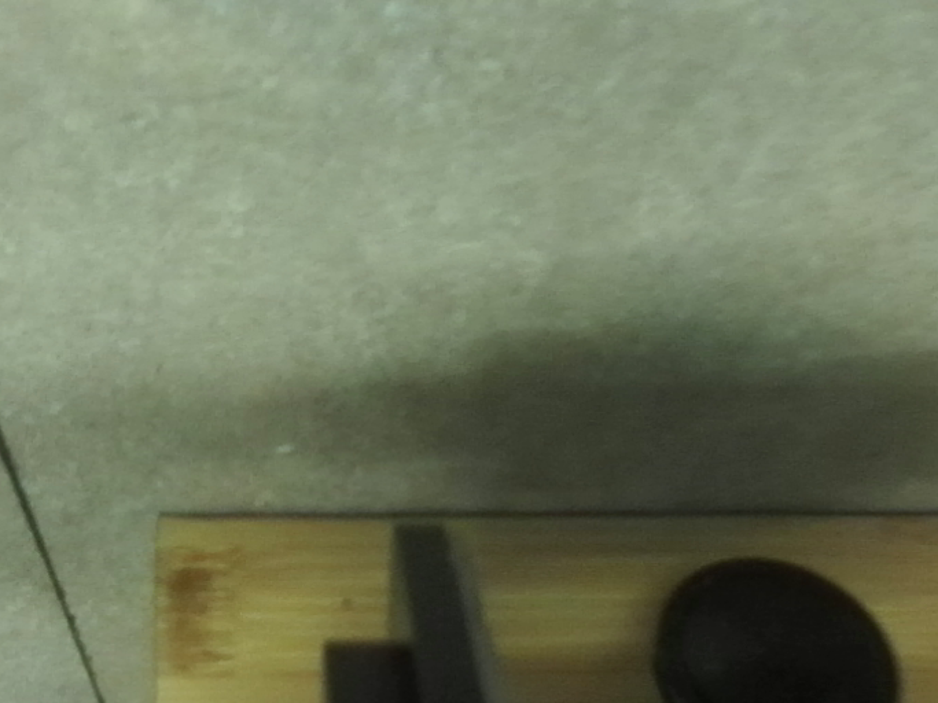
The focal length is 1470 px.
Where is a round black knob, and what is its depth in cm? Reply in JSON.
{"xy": [773, 661], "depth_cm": 18.3}
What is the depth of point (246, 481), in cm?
21.4
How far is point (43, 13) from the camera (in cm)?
14.2
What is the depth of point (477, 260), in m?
0.175
